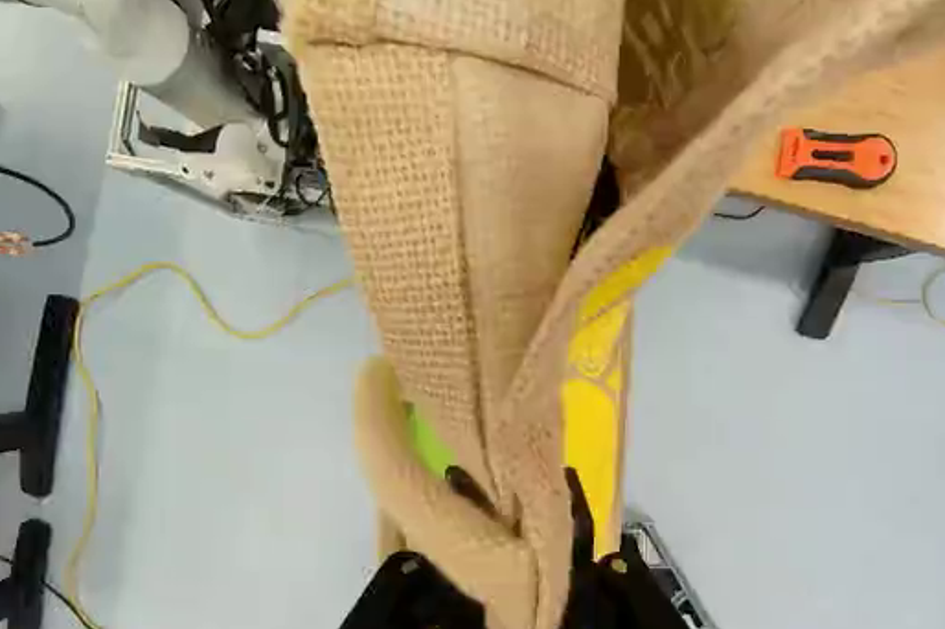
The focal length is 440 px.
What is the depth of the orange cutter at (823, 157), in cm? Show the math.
True span ≈ 10.7 cm
Edge pixels: (781, 153), (894, 164)
Span in the image = √((894 − 781)² + (164 − 153)²) = 114 px
Distance = focal length × true span / span in the image = 440 × 10.7 / 114 = 41.3 cm
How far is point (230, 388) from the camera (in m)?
1.251
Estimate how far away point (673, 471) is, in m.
1.158
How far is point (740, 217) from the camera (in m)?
1.099
